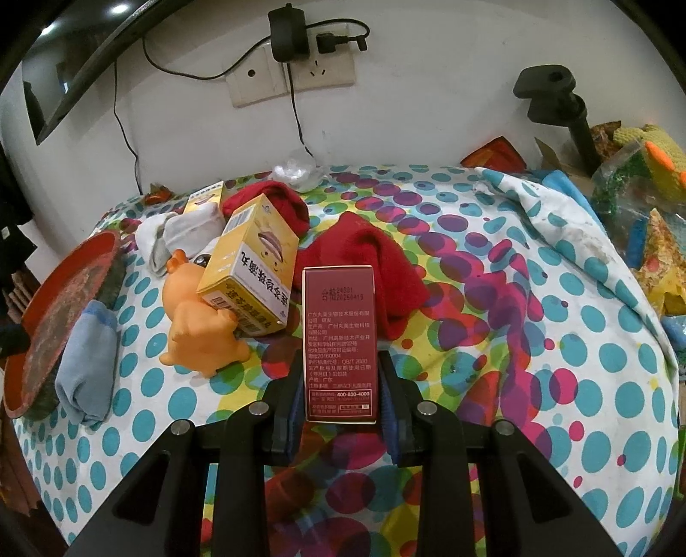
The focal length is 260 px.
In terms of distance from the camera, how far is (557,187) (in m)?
0.208

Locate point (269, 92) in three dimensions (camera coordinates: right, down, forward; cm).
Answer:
(-9.6, -25.8, 26.3)

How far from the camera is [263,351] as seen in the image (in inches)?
6.15

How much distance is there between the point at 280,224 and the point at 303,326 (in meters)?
0.114

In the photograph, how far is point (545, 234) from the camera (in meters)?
0.178

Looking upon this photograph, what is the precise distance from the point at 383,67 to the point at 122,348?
1.329 ft

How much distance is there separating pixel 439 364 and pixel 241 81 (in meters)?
0.387

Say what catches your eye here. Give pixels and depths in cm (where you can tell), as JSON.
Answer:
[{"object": "pale blue sock", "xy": [88, 360]}, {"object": "dark red box", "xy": [338, 342], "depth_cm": 9.6}]

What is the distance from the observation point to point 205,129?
0.311 metres

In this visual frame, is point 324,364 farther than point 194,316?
No

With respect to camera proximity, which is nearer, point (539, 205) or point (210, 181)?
point (539, 205)

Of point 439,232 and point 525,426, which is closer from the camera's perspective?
point 525,426

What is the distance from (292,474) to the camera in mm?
102

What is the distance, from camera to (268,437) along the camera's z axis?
7.0cm

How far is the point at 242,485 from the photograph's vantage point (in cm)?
4.6

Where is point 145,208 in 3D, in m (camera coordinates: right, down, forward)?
(-0.388, -0.163, 0.394)

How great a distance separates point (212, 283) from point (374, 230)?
8.8 centimetres

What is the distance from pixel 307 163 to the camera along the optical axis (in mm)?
286
